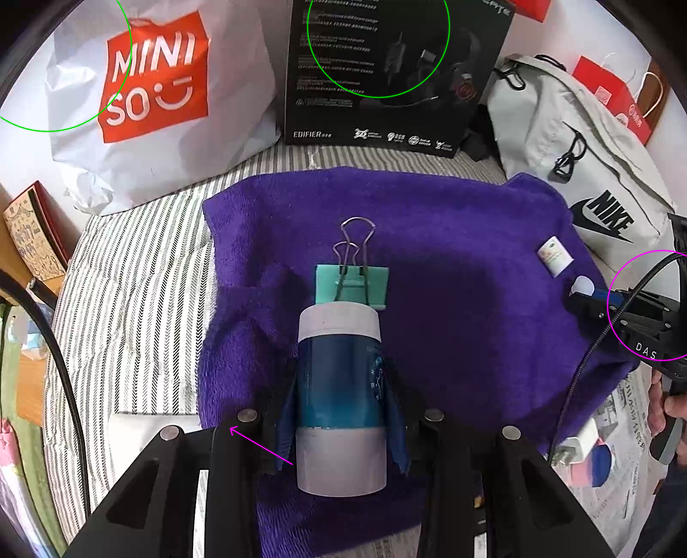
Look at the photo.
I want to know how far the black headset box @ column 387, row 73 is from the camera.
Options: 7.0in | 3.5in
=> 7.0in
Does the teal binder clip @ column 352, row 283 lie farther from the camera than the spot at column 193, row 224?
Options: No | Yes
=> No
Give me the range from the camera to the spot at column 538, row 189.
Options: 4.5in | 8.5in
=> 8.5in
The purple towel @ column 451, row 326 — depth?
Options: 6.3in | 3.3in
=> 6.3in
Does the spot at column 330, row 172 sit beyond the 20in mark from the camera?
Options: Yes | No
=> No
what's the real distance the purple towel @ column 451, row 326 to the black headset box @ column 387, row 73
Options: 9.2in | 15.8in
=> 9.2in
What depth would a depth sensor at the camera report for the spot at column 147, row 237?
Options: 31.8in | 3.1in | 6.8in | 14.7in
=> 6.8in
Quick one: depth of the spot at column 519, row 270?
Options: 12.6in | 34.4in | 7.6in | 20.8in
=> 7.6in
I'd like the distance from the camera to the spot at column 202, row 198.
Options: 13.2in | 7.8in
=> 7.8in
